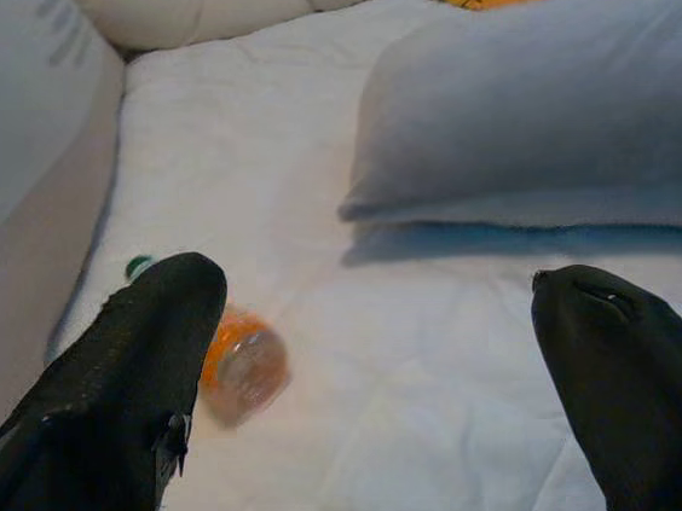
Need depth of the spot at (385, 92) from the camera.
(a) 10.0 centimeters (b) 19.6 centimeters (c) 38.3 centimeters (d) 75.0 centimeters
c
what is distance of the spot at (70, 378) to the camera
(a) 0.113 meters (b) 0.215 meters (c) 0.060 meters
c
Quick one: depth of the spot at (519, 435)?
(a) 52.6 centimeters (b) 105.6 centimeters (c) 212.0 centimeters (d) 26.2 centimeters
d
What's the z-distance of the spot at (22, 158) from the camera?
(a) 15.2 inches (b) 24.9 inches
a
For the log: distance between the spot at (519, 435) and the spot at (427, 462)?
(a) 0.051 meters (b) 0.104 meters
a
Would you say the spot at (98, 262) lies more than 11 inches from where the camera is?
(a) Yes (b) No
a
